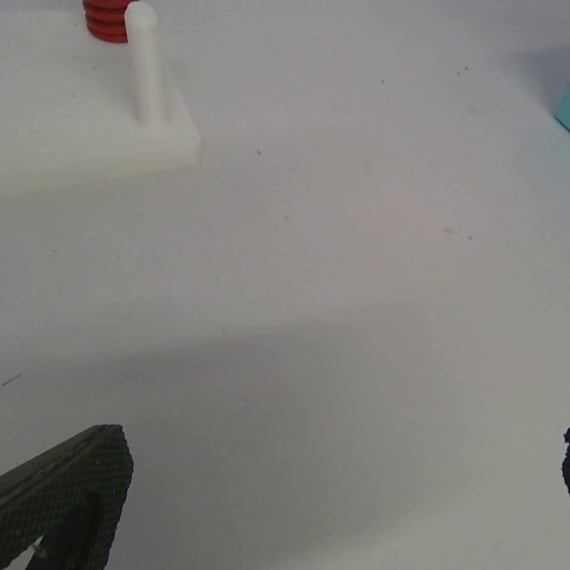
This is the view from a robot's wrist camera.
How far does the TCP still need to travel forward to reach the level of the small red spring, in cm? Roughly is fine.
22 cm
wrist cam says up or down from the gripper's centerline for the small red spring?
Up
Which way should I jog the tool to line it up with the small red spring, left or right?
Left
